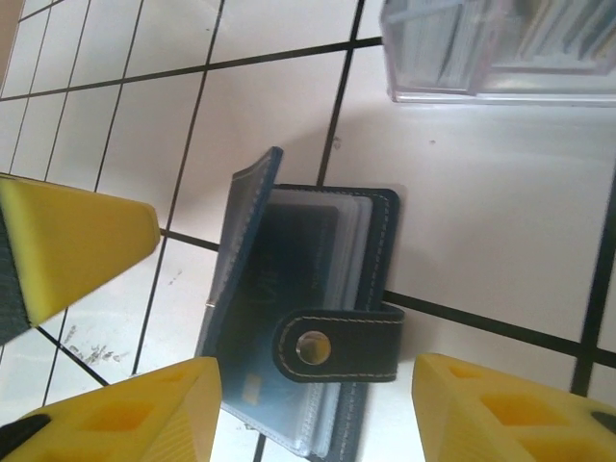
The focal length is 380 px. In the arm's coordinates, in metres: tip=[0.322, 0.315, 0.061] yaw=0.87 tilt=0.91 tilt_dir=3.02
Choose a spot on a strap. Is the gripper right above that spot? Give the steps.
Strap: pixel (360, 351)
Spot straight below the gripper: (351, 369)
Gap right in the image ≈ 0.002 m
Gap up in the image ≈ 0.004 m
Image right, in the arm's axes = (cos(yaw), sin(yaw)) = (cos(0.87), sin(0.87)) = (0.645, 0.764)
Image up, in the arm's axes = (-sin(yaw), cos(yaw)) = (-0.764, 0.645)
Move = gap right * image right + gap up * image up = 0.002 * (0.645, 0.764) + 0.004 * (-0.764, 0.645) = (-0.002, 0.004) m
Target = tip + move = (0.322, 0.315) + (-0.002, 0.004) = (0.320, 0.319) m
Distance to move = sqrt((-0.002)^2 + 0.004^2) = 0.004 m
Lined up (within 0.02 m)? 0.004 < 0.02, so yes
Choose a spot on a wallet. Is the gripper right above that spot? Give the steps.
Wallet: pixel (300, 331)
Spot straight below the gripper: (351, 369)
Gap right in the image ≈ -0.009 m
Gap up in the image ≈ 0.011 m
Image right, in the arm's axes = (cos(yaw), sin(yaw)) = (cos(0.87), sin(0.87)) = (0.645, 0.764)
Image up, in the arm's axes = (-sin(yaw), cos(yaw)) = (-0.764, 0.645)
Move = gap right * image right + gap up * image up = -0.009 * (0.645, 0.764) + 0.011 * (-0.764, 0.645) = (-0.014, 0.000) m
Target = tip + move = (0.322, 0.315) + (-0.014, 0.000) = (0.308, 0.315) m
Distance to move = sqrt((-0.014)^2 + 0.000^2) = 0.014 m
Lined up (within 0.02 m)? 0.014 < 0.02, so yes
